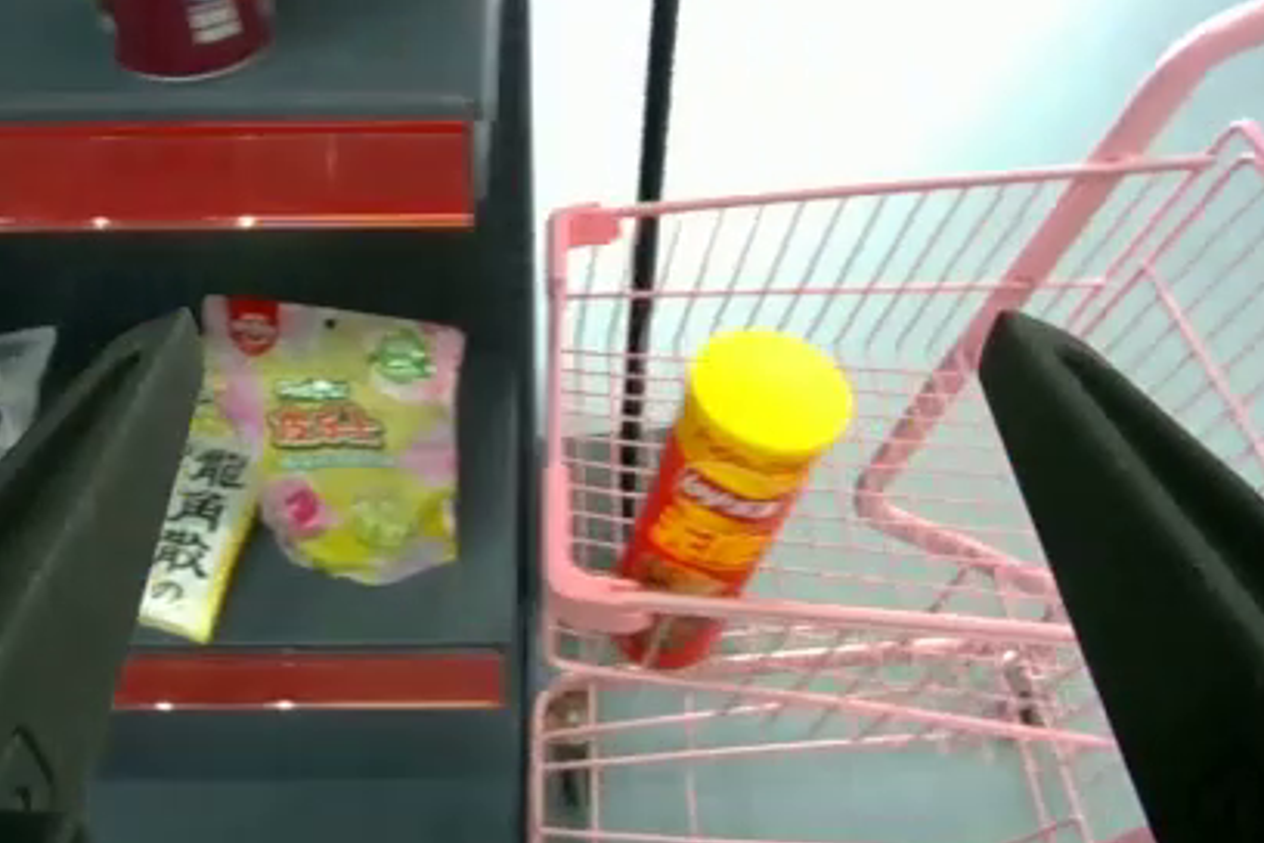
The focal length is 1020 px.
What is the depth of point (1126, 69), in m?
2.154
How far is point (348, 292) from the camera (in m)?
0.834
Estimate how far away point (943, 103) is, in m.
2.090
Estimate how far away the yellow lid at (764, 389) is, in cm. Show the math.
Physical size: about 6.9 cm
Endpoints: (697, 356), (844, 430)
Size in pixels = sqrt((844 - 697)^2 + (430 - 356)^2) = 165 px
Distance = focal length * physical size / size in pixels = 1020 * 6.9 / 165 = 42.7 cm
